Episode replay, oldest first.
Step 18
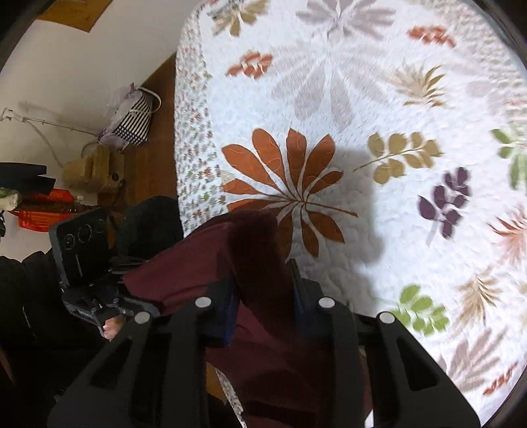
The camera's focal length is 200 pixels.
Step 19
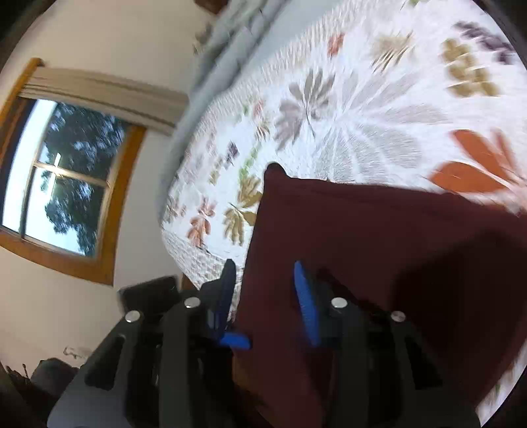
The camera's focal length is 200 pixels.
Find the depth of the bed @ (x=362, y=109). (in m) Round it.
0.21 m
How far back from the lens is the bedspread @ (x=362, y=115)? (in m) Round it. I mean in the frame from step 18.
0.19 m
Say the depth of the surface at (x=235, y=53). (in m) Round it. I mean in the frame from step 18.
0.25 m
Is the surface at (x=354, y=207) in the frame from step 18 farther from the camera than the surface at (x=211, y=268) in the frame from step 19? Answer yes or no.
no
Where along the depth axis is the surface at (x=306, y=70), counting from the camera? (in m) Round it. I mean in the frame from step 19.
0.35 m
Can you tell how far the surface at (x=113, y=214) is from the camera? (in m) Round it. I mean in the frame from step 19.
1.30 m
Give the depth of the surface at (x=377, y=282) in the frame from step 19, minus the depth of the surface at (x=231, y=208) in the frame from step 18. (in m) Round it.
-0.11 m
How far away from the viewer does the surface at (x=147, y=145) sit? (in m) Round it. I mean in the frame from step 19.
1.39 m
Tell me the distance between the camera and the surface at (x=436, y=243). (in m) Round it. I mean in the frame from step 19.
0.11 m
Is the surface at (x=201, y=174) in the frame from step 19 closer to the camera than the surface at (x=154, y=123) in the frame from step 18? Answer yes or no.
yes
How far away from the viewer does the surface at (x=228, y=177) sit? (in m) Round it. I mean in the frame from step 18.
0.26 m
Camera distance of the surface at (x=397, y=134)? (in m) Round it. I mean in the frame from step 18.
0.18 m
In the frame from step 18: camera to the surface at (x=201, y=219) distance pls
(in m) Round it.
0.29 m
